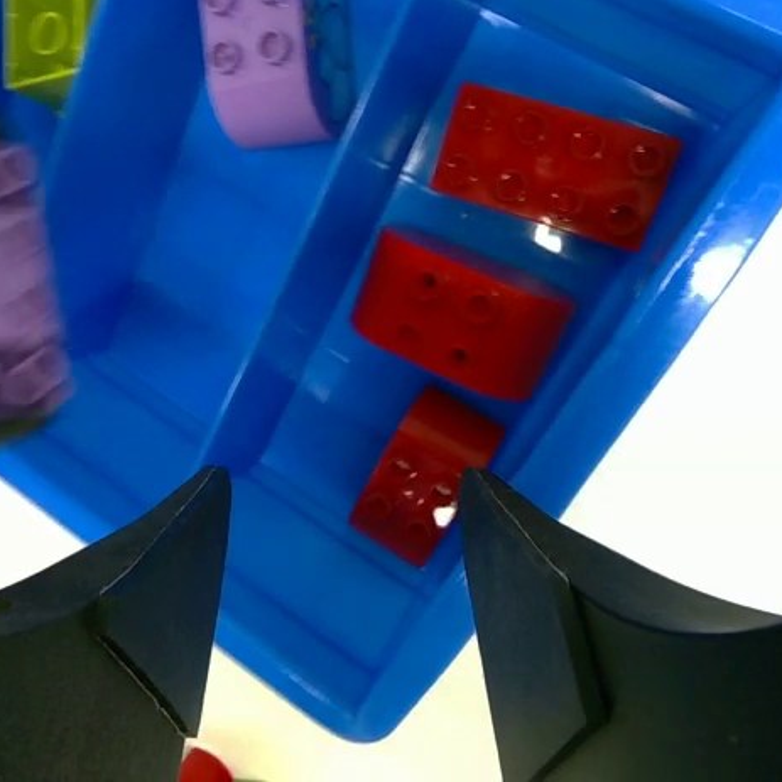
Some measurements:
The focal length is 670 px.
Q: If the blue tray at pixel 213,259 were slid sideways to the farther side edge of the photo, which edge would it reach, left or right? Return JSON.
A: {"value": "right"}
Q: Which half of the photo could be discarded by mistake without losing the yellow-green brick at pixel 48,12, left or right? Return JSON.
A: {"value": "right"}
Q: Suppose two grippers wait at opposite side edges of the image. Which one, left or right, has the shorter reach to the yellow-green brick at pixel 48,12? Return JSON.
A: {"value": "left"}
